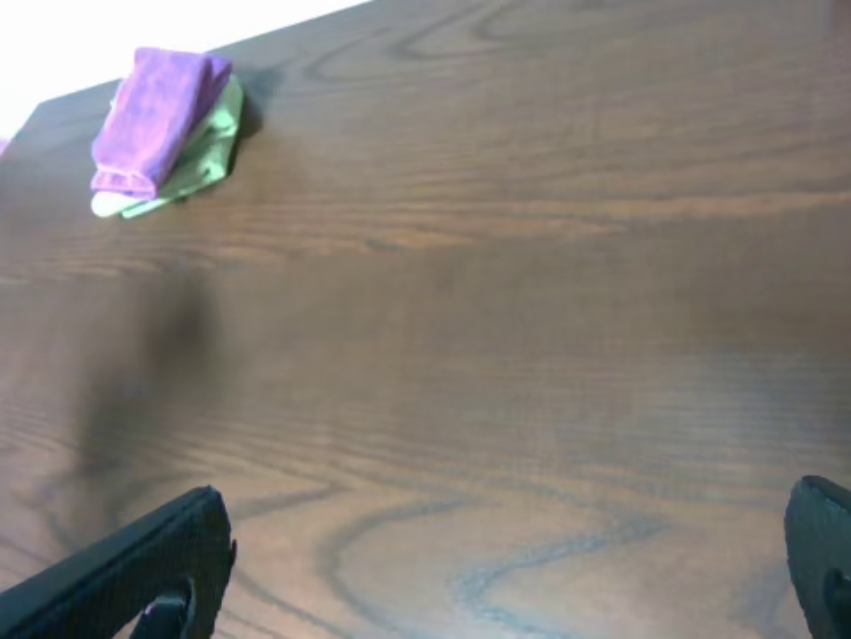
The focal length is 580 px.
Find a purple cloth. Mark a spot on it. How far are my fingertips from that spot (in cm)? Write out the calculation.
Where the fingertips would meet: at (493, 528), depth ~ 9.5 cm
Purple cloth: at (171, 89), depth ~ 54.9 cm
Forward = object depth - fingertip depth = 54.9 - 9.5 = 45.4 cm
Right of the fingertips ~ -31.2 cm
Down from the fingertips ~ -25.4 cm
Distance = sqrt(forward**2 + right**2 + down**2) = sqrt(45.4**2 + (-31.2)**2 + (-25.4)**2) = 60.7 cm
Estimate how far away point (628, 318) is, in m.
0.343
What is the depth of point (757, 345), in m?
0.307
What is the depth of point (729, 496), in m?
0.279
